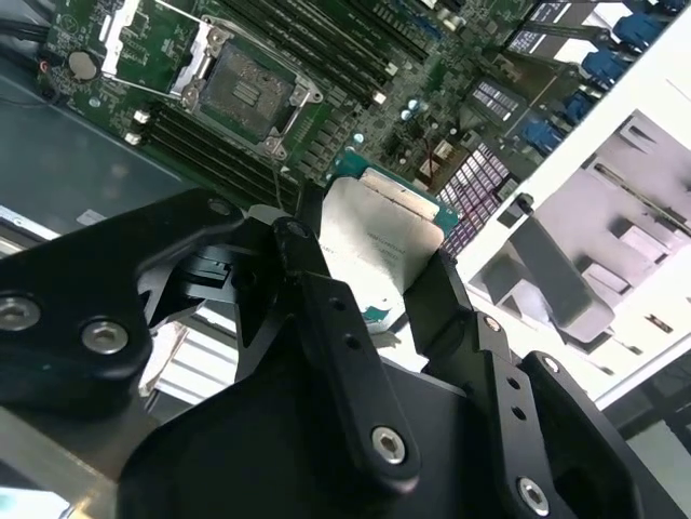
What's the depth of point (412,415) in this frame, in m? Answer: approximately 0.080 m
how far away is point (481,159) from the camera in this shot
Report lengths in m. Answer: approximately 0.302 m
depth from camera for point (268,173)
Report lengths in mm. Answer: approximately 366 mm
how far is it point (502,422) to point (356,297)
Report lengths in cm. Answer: approximately 8.3 cm
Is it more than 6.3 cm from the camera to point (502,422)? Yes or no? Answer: yes
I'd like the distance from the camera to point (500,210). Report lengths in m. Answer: approximately 0.220 m
